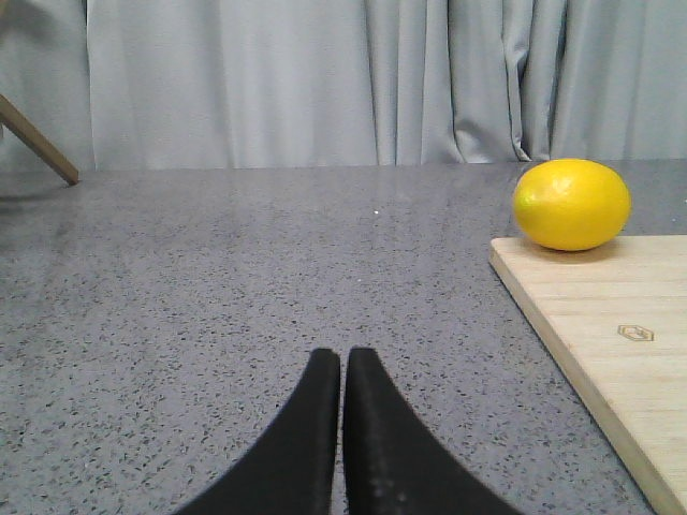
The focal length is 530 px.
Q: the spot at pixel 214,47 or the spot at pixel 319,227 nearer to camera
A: The spot at pixel 319,227.
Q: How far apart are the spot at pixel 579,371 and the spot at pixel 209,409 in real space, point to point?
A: 7.0 inches.
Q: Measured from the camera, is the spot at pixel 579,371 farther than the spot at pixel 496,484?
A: Yes.
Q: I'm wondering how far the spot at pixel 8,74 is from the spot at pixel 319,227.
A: 18.3 inches.
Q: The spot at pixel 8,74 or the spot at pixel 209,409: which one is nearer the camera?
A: The spot at pixel 209,409.
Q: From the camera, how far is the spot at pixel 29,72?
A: 25.9 inches.
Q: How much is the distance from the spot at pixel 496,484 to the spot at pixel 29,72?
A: 27.5 inches.
